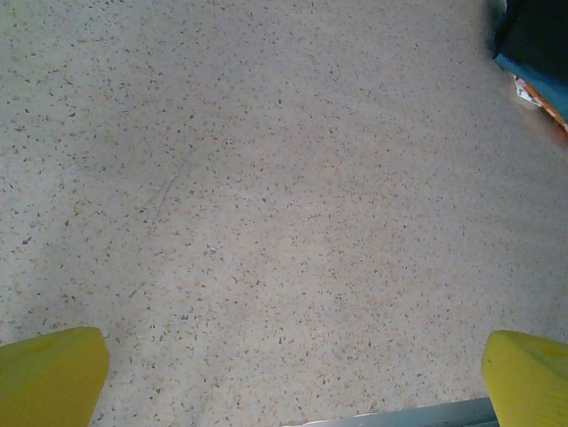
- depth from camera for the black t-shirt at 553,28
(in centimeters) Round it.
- About 57 centimeters.
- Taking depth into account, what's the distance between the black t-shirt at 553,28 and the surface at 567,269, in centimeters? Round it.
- I get 37 centimeters.
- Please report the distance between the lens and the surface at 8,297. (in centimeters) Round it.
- About 25 centimeters from the camera.
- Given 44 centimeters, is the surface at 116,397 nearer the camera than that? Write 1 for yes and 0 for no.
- 1
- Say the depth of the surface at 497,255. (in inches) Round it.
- The camera is 20 inches from the surface at 497,255.
